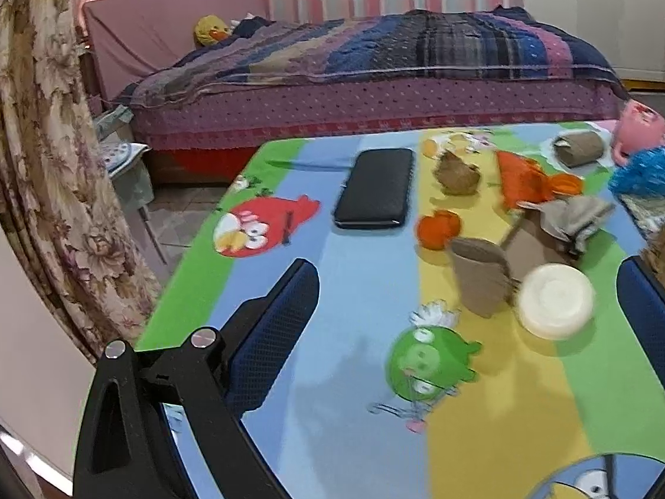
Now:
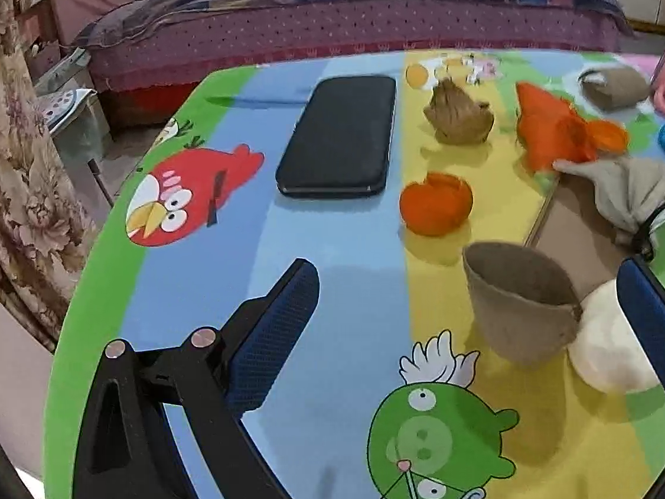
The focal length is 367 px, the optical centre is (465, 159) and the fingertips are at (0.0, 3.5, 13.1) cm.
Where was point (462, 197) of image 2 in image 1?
[453, 223]
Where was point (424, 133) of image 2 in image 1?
[433, 188]
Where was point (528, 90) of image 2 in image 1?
[503, 155]
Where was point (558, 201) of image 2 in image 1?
[522, 228]
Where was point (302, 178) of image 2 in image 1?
[351, 215]
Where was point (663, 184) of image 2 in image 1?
[592, 211]
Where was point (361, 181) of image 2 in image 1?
[390, 217]
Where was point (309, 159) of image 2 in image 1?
[355, 203]
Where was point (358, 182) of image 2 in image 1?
[388, 218]
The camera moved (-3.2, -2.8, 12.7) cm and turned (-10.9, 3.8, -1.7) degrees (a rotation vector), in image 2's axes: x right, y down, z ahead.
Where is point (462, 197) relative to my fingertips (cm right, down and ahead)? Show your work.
In image 1: (453, 223)
Lens distortion: small
Corrected for the turn = (453, 223) rotated by (10.9, -3.8, 1.7) degrees = (428, 152)
Parallax in y = 152 - 197 = -45 px
Pixels from centre = 152 - 159 = -7 px
Depth = (focal length * move down - pixels from centre * move ahead) / parallax = (367 * (-2.8) - (-7) * 12.7) / (-45) = (-1027.6 - (-88.9)) / (-45) = -938.7 / (-45) = 20.9 cm
Right of the camera = (x - centre x) * depth / focal length = (462 - 465) * 20.9 / 367 = -0.2 cm
Down from the camera = (y - centre y) * depth / focal length = (197 - 159) * 20.9 / 367 = 2.2 cm
Offset = (right, down, depth) - fingertips = (-0.2, 2.2, 20.9) - (0.0, 3.5, 13.1) = (-0.2, -1.3, 7.8) cm
If I closed now, would that point be between the fingertips? no
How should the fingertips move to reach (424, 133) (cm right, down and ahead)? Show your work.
In image 1: (433, 188)
Lens distortion: too large to triangulate
Estimated depth: about 30.3 cm
Right of the camera = (x - centre x) * depth / focal length = (424 - 465) * 30.3 / 367 = -3.4 cm
Down from the camera = (y - centre y) * depth / focal length = (133 - 159) * 30.3 / 367 = -2.1 cm
Offset = (right, down, depth) - fingertips = (-3.4, -2.1, 30.3) - (0.0, 3.5, 13.1) = (-3.4, -5.6, 17.2) cm
If I closed now, would that point be between the fingertips? no
